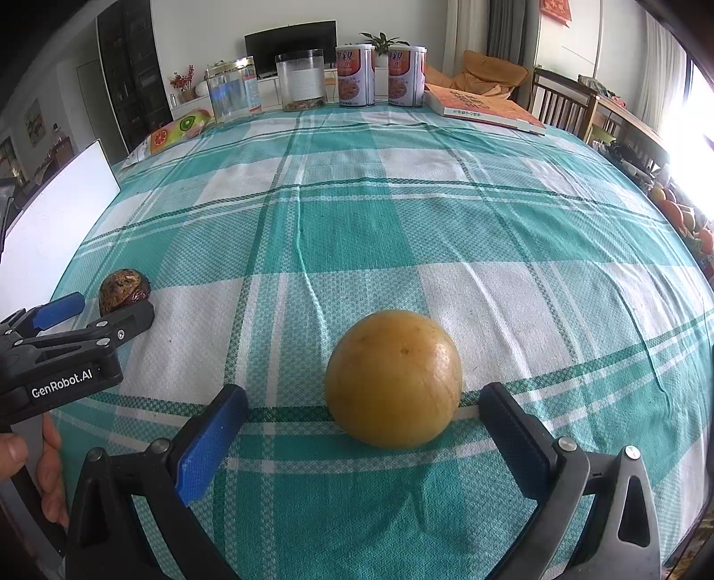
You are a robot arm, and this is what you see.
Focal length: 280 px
In reality, the round yellow-orange fruit at 393,378 is 0.043 m wide.
Between the round yellow-orange fruit at 393,378 and the teal checked tablecloth at 401,231, the greater distance from the camera belongs to the teal checked tablecloth.
